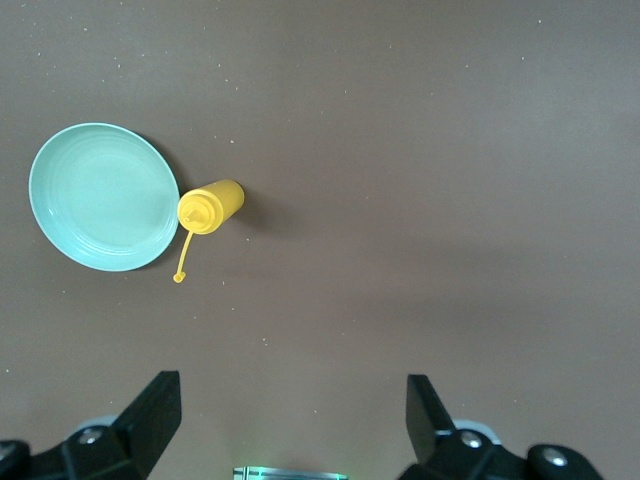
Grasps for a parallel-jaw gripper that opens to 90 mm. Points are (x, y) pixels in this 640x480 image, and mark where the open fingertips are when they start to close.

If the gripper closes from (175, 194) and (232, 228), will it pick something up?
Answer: Yes

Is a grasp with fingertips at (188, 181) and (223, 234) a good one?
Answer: Yes

